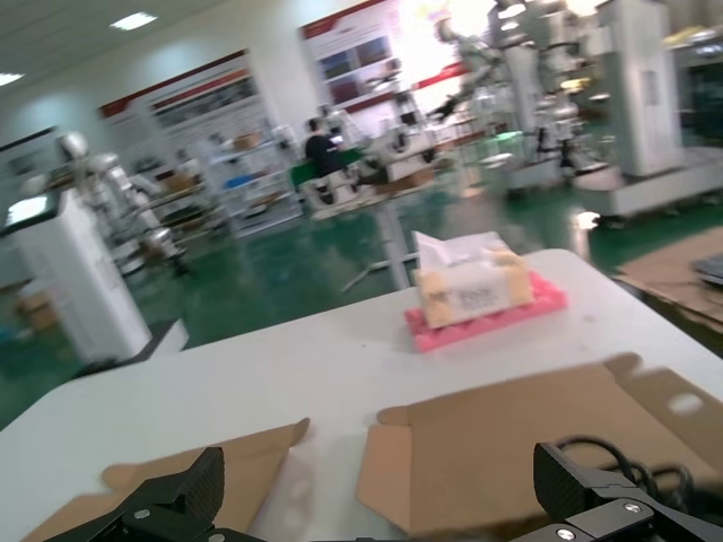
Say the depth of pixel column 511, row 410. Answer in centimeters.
46.5 centimeters

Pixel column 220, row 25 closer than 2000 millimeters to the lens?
nope

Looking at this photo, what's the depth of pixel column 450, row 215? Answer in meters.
3.466 meters

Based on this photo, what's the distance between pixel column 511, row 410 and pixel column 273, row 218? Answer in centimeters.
518.9 centimeters

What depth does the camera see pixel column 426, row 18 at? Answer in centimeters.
558.2 centimeters

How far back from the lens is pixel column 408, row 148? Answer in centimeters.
181.2 centimeters

